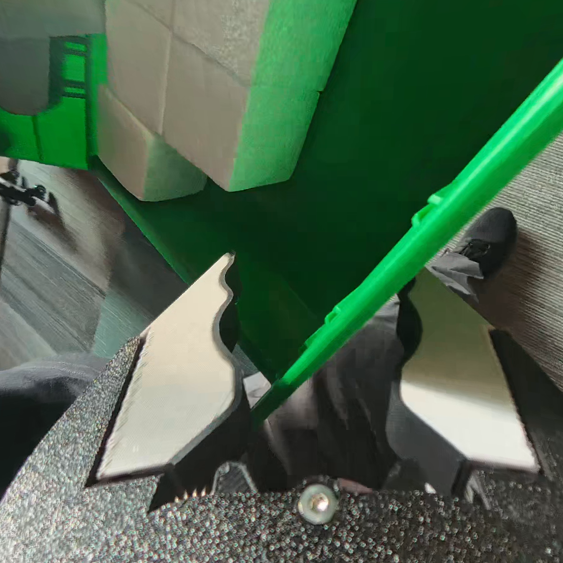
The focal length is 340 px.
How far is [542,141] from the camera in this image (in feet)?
0.184

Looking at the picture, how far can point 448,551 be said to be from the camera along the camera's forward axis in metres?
0.043

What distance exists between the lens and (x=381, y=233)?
154mm

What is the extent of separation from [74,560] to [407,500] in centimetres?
4.9

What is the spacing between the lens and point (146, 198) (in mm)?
208

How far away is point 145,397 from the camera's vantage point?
7.7 centimetres

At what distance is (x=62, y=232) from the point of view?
66.45 inches

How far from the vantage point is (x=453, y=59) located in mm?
116

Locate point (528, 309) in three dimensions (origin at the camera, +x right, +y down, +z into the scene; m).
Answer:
(0.575, 0.065, 0.706)

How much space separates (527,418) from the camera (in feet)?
0.205

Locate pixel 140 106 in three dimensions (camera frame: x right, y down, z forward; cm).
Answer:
(-6.8, -8.8, 18.2)

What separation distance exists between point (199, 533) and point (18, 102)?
225 mm

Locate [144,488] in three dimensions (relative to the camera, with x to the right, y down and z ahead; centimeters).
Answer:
(-2.2, 3.5, 6.0)

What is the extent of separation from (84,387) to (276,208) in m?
0.202

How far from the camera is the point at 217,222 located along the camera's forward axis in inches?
8.51

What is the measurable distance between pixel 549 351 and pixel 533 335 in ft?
0.147
